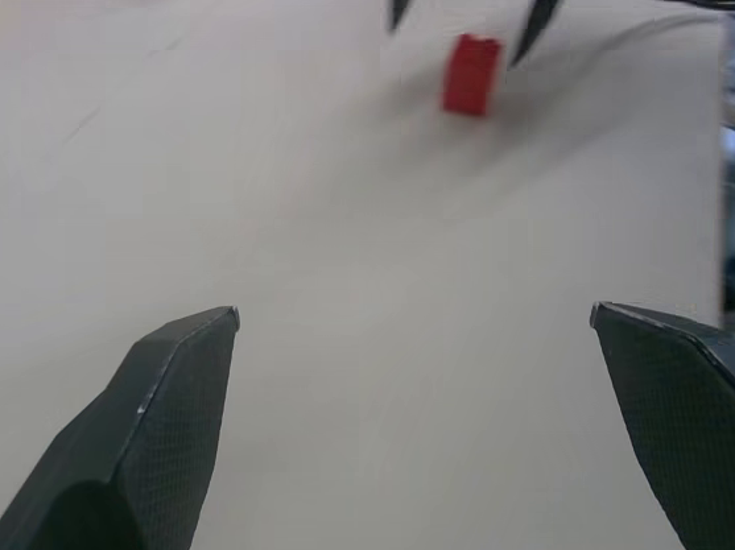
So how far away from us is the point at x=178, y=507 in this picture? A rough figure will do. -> 68 mm
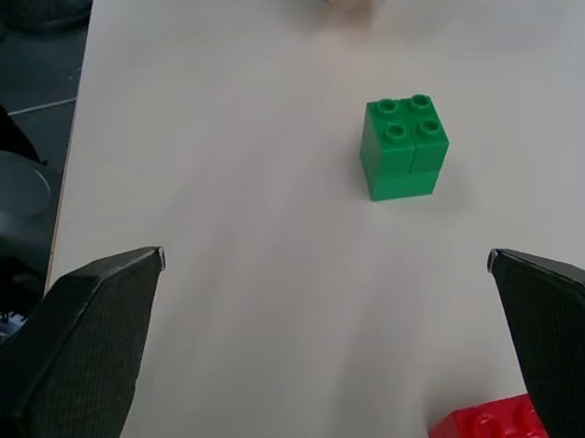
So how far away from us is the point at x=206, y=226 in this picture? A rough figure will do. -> 210 mm
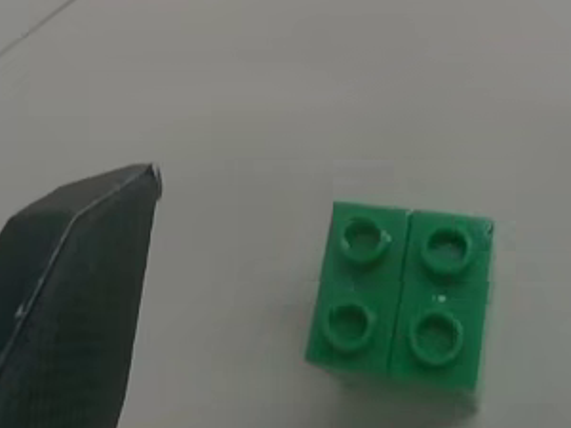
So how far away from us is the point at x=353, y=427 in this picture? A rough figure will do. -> 150 mm
